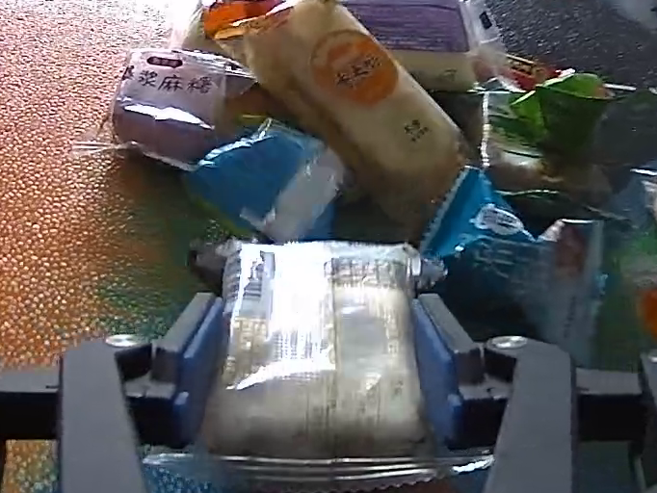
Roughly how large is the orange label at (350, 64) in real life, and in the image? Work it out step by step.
True size ≈ 3.1 cm
Edge pixels: (314, 49), (396, 84)
Size in the image = √((396 - 314)² + (84 - 49)²) = 89 px
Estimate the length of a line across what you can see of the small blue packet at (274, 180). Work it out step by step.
True size ≈ 4.3 cm
Edge pixels: (197, 162), (337, 196)
Size in the image = √((337 - 197)² + (196 - 162)²) = 144 px
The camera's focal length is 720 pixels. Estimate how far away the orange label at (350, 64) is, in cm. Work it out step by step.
Depth = focal length × true size / size in the image = 720 × 3.1 / 89 = 25.1 cm
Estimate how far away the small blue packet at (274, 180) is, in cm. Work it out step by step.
Depth = focal length × true size / size in the image = 720 × 4.3 / 144 = 21.5 cm
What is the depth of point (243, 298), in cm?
14.1
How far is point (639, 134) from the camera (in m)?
0.33
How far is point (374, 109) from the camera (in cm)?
24.2
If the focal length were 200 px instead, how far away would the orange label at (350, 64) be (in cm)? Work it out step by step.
Depth = focal length × true size / size in the image = 200 × 3.1 / 89 = 7.0 cm
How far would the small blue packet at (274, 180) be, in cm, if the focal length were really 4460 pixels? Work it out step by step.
Depth = focal length × true size / size in the image = 4460 × 4.3 / 144 = 133.2 cm
